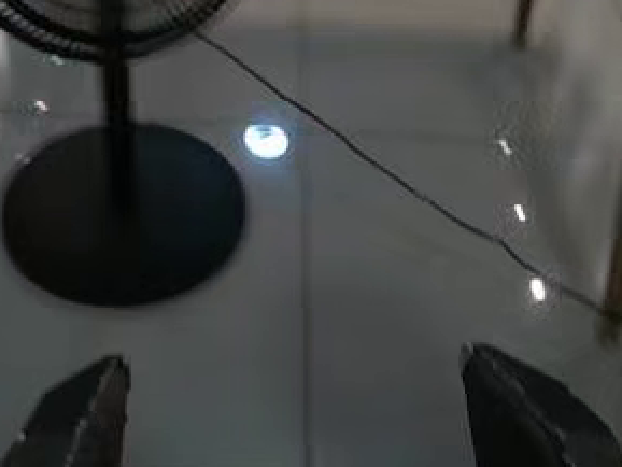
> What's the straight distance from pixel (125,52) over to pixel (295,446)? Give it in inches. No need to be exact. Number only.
18
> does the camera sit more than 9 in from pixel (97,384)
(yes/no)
No
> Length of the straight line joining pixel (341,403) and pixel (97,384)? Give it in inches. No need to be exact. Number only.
36
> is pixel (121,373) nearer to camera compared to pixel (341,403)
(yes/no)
Yes
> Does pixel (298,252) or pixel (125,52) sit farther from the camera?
pixel (298,252)
